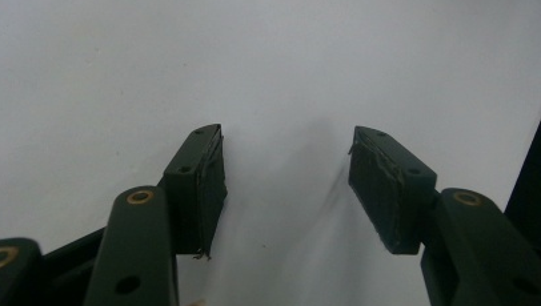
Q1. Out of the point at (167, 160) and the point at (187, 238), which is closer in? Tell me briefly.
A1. The point at (187, 238) is nearer the lens.

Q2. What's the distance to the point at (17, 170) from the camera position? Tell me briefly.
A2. Roughly 0.098 meters from the viewpoint.

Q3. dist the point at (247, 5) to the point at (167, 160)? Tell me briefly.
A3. ~0.075 meters

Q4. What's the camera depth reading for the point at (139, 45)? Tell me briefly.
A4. The depth is 0.114 meters.

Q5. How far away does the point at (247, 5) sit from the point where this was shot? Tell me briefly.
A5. 0.125 meters from the camera.

